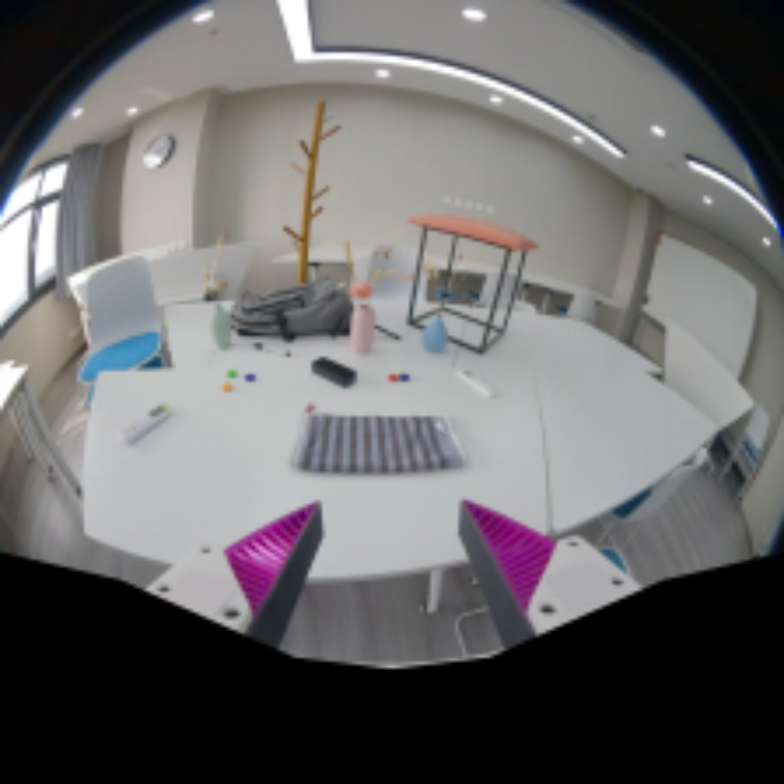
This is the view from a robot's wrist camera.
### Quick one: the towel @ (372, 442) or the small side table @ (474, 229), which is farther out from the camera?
the small side table

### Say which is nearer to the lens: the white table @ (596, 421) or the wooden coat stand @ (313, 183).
the white table

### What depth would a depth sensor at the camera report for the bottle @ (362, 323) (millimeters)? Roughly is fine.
about 938 millimeters

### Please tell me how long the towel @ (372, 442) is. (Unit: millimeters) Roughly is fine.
about 349 millimeters

